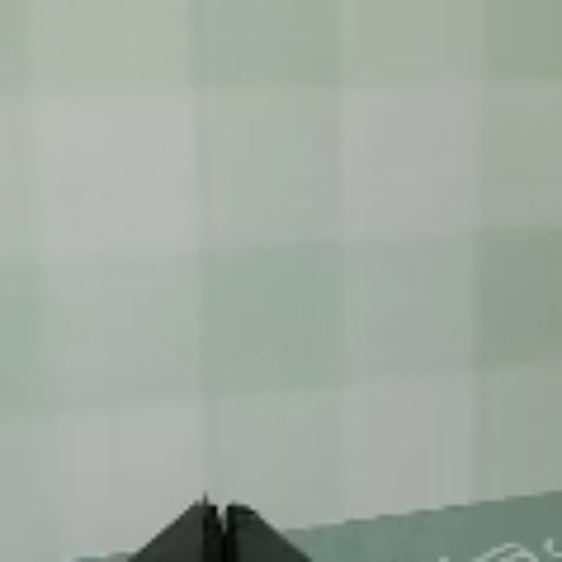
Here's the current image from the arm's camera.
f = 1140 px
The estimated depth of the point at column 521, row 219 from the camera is 0.317 metres.
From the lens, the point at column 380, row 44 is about 0.295 metres away.
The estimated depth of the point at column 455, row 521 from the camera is 0.327 metres.
